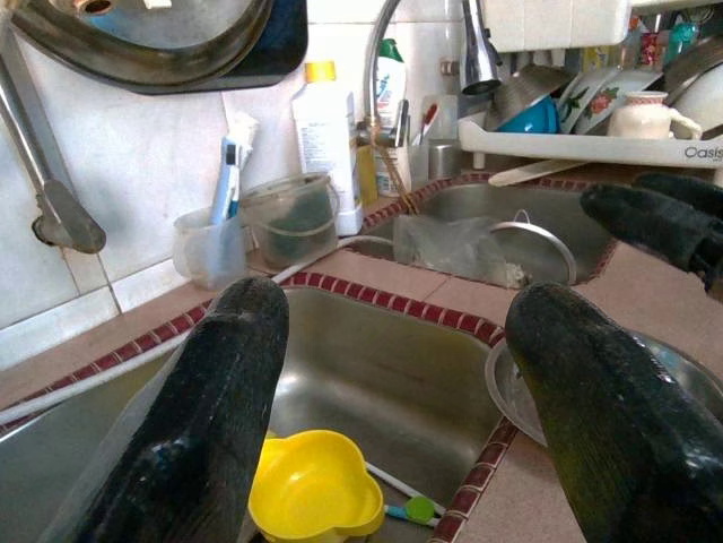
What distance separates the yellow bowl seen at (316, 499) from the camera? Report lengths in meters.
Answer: 0.420 meters
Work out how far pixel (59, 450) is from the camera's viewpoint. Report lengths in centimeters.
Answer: 38.1 centimeters
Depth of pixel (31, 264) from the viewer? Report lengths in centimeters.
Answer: 41.9 centimeters
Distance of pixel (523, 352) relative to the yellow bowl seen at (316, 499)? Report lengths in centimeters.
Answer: 38.6 centimeters
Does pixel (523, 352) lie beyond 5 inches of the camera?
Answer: No
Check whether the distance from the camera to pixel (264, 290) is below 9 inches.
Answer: Yes
